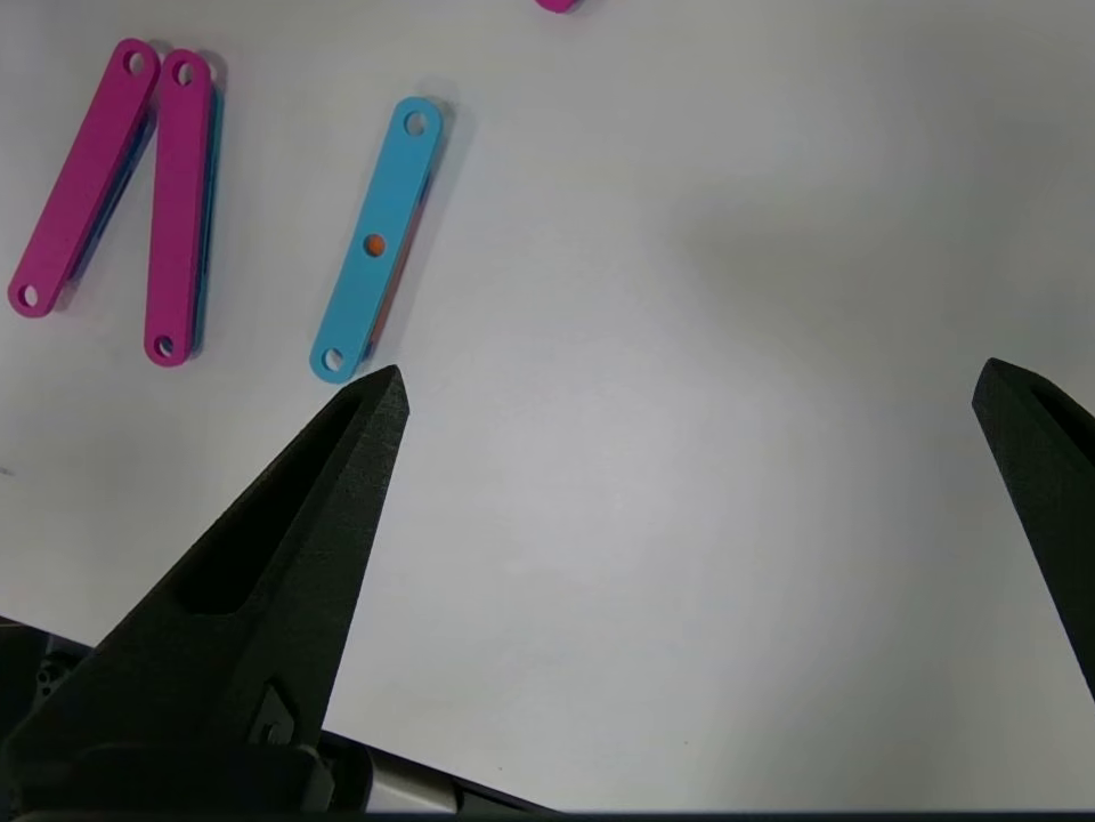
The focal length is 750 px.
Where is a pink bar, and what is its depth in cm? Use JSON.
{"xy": [123, 89], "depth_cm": 30.2}
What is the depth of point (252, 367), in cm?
32.6
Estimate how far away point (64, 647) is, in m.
0.456
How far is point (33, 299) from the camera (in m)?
0.328
